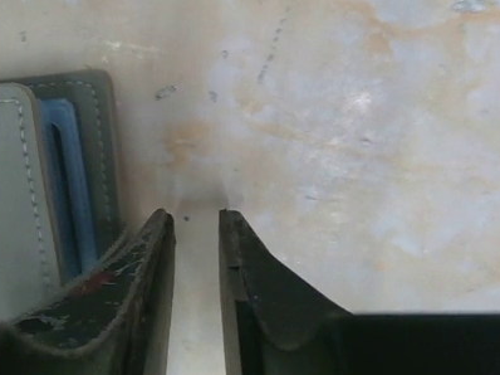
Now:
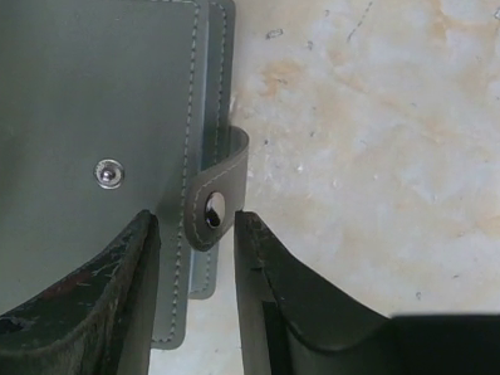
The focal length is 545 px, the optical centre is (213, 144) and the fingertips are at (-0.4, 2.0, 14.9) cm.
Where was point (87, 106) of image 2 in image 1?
out of view
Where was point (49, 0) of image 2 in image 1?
out of view
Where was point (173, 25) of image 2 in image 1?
out of view
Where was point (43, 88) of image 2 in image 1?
out of view
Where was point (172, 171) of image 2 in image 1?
[36, 291]
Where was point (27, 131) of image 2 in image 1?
out of view
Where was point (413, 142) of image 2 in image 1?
[378, 187]
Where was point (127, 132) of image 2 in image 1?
out of view
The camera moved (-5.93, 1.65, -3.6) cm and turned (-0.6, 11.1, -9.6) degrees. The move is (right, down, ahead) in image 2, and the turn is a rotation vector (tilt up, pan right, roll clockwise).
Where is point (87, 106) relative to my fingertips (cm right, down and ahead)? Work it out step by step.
Same point in image 1: out of view, so can't triangulate
Depth: about 15.1 cm
Right of the camera = (x - centre x) * depth / focal length = (87 - 213) * 15.1 / 545 = -3.5 cm
Down from the camera = (y - centre y) * depth / focal length = (106 - 144) * 15.1 / 545 = -1.1 cm
Offset = (right, down, depth) - fingertips = (-3.5, -1.1, 15.1) - (-0.4, 2.0, 14.9) = (-3.1, -3.1, 0.2) cm
Between the fingers? no
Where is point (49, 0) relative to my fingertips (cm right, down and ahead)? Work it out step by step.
Same point in image 1: out of view, so can't triangulate
Depth: about 14.5 cm
Right of the camera = (x - centre x) * depth / focal length = (49 - 213) * 14.5 / 545 = -4.4 cm
Down from the camera = (y - centre y) * depth / focal length = (0 - 144) * 14.5 / 545 = -3.8 cm
Offset = (right, down, depth) - fingertips = (-4.4, -3.8, 14.5) - (-0.4, 2.0, 14.9) = (-4.0, -5.8, -0.4) cm
Between the fingers? no
